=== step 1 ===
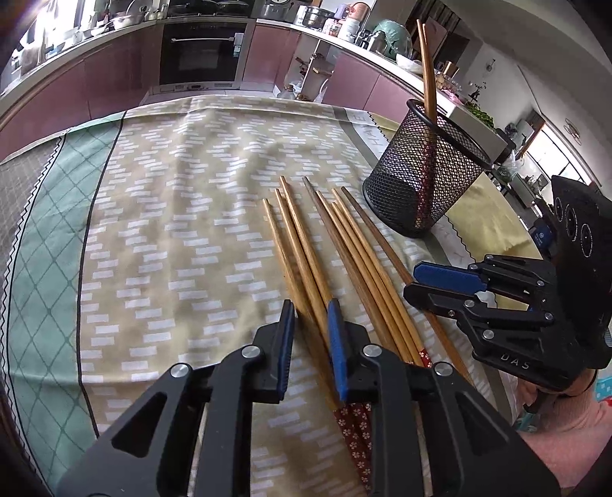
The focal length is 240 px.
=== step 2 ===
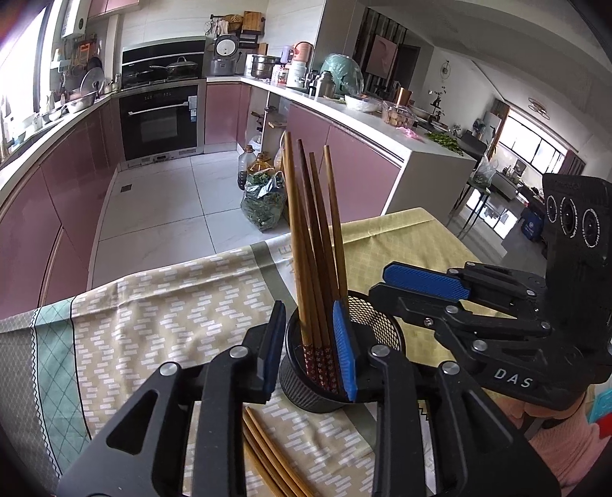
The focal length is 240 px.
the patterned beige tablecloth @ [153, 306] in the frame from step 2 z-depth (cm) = 22.7
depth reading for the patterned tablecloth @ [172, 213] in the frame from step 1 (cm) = 14.0
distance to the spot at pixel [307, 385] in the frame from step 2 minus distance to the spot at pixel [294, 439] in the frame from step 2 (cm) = -3.7
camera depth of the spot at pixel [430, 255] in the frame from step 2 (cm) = 39.8
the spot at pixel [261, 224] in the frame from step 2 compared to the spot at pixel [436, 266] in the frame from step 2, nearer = spot at pixel [436, 266] in the frame from step 2
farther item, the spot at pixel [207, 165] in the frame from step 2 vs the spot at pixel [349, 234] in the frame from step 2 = spot at pixel [207, 165] in the frame from step 2
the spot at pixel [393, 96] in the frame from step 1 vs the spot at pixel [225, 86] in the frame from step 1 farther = spot at pixel [225, 86] in the frame from step 1
